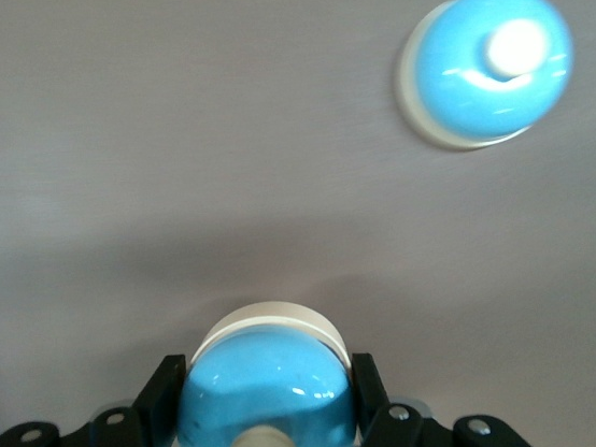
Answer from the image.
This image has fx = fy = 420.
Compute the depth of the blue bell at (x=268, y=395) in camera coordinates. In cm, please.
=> 12cm
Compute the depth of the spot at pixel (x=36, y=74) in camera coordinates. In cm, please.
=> 19cm
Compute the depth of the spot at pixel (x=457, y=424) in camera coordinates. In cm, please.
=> 11cm
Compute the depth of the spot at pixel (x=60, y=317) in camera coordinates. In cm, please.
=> 20cm
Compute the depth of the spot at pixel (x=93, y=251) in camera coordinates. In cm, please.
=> 20cm
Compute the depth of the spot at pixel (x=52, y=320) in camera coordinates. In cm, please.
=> 20cm
